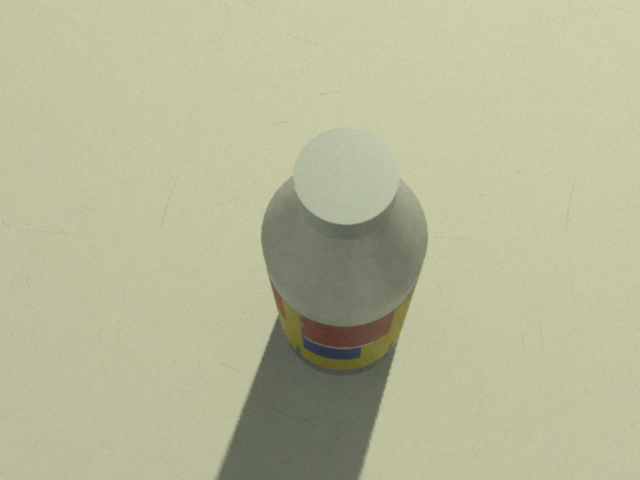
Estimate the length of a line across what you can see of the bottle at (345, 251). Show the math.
Physical size ≈ 5.5 cm
Endpoints: (262, 225), (418, 275)
Size in the image = √((418 - 262)² + (275 - 225)²) = 164 px
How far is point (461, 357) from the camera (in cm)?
37.5
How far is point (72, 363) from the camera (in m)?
0.38
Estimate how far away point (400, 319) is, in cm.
31.7
